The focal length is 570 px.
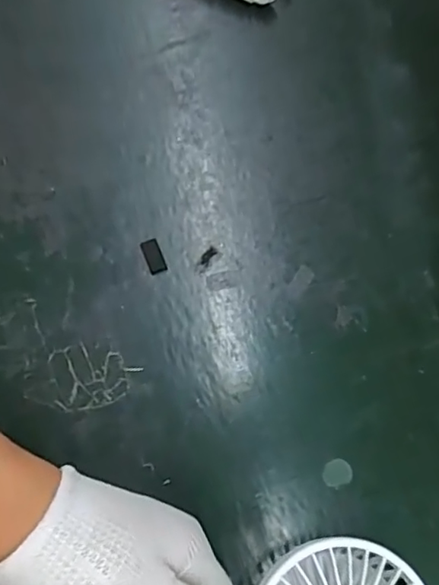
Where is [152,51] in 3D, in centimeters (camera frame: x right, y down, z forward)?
(-4.6, -16.7, 41.3)

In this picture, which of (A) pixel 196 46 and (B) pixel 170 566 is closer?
(B) pixel 170 566

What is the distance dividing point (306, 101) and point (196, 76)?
7.8 cm

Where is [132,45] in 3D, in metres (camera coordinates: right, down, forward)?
(-0.061, -0.173, 0.418)

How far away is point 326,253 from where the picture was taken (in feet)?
1.171

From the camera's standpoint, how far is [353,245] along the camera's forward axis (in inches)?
14.17

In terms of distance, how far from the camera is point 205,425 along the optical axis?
31.7 centimetres

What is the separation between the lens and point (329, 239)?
36.1 cm

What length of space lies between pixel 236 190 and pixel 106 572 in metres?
0.242

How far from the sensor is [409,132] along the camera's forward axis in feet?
1.274

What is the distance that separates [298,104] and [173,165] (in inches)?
3.89

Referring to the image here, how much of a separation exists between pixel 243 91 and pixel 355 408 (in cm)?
23.0

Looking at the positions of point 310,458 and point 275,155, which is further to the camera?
point 275,155

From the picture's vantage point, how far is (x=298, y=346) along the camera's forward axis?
335 mm

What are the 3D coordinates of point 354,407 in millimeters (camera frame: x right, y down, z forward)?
(78, 66, 319)

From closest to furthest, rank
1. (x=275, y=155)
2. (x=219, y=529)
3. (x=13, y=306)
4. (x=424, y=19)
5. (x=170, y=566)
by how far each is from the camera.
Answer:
(x=170, y=566) → (x=219, y=529) → (x=13, y=306) → (x=275, y=155) → (x=424, y=19)

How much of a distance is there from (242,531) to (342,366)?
108 mm

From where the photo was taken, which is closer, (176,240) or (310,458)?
(310,458)

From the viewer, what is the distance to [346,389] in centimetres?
32.2

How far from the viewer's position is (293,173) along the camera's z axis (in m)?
0.376

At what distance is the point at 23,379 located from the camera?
1.072 feet

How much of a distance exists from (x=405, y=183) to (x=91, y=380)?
0.776 feet

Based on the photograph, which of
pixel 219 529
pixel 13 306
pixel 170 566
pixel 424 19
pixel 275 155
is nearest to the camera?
pixel 170 566
